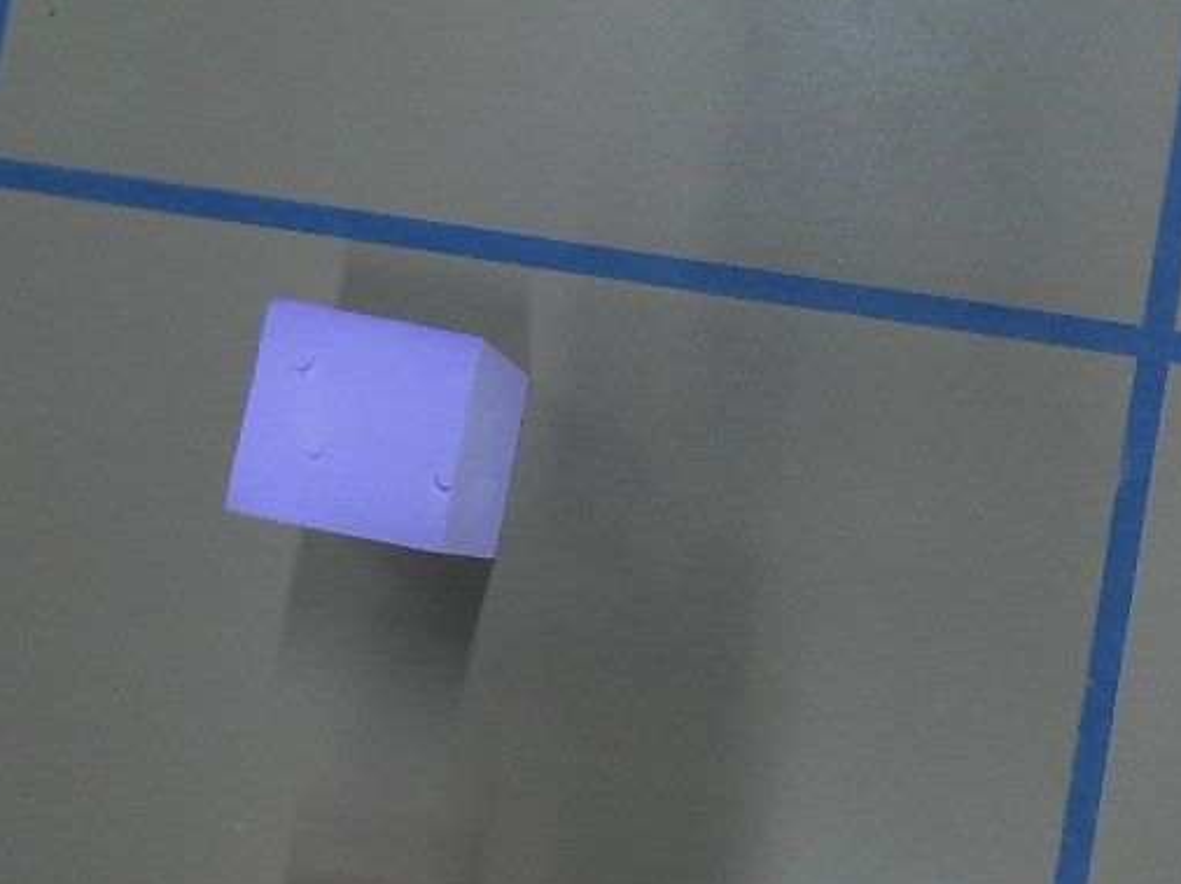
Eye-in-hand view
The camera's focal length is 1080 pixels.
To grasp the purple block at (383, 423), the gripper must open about 8 cm.
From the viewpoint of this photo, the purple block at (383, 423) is 29 cm away.
